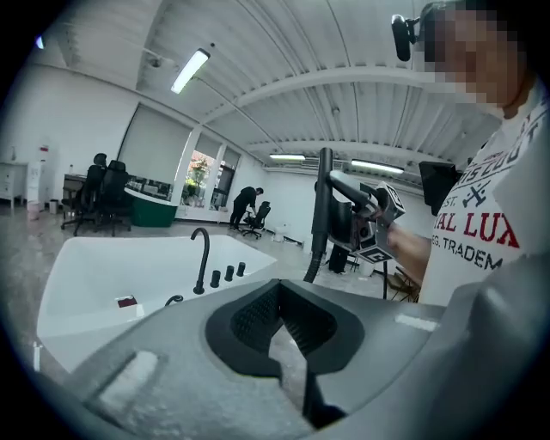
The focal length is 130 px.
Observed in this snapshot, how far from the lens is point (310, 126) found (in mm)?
2306

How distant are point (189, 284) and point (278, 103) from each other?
2.94 m

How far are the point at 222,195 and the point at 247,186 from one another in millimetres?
1021

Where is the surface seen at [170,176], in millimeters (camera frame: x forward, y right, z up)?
(2687, -2692, 1021)

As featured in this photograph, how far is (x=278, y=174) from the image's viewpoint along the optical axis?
16.238 ft

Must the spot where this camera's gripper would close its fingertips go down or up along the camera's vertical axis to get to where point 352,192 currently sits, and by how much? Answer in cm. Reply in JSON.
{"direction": "up", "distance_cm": 9.4}

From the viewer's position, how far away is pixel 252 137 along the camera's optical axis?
3.44m

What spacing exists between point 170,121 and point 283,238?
184.50 inches

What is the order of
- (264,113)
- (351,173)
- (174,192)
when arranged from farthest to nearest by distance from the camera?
(351,173) → (174,192) → (264,113)

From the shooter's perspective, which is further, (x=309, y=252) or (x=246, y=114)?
(x=309, y=252)

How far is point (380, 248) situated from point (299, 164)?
450.1 cm

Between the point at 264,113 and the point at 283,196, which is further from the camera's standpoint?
the point at 283,196

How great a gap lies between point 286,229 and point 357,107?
146.48 inches

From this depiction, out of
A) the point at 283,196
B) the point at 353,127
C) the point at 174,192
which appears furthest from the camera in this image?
the point at 283,196

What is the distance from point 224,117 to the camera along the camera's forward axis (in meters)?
2.54

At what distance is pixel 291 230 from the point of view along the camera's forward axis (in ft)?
14.81

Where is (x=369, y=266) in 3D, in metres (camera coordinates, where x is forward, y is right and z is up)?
(2.707, 2.336, -1.268)

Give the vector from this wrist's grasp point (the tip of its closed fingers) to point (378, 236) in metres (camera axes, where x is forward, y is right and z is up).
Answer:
(0.073, 0.165, 0.019)

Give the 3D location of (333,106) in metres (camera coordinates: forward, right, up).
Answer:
(1.588, 0.908, 1.746)

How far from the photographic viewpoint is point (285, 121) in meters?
2.38

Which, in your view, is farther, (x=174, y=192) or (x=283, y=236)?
(x=283, y=236)

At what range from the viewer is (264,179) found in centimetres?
527.6

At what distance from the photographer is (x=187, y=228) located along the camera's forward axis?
279.7 centimetres

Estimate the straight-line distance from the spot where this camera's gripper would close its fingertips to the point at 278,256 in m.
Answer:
2.84

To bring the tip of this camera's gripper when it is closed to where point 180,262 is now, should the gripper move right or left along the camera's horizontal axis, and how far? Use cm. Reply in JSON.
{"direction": "left", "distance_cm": 87.2}

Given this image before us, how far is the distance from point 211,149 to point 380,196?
4.23 meters

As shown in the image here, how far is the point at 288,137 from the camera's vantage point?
3.03 metres
